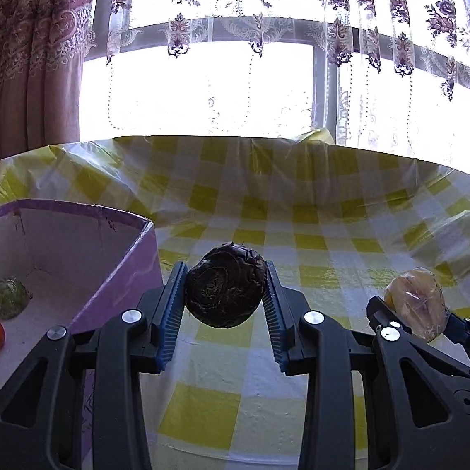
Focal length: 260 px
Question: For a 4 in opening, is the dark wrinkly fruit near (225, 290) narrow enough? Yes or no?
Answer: Yes

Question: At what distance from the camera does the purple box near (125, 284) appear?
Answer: 16.1 cm

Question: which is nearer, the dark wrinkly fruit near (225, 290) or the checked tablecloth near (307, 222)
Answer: The dark wrinkly fruit

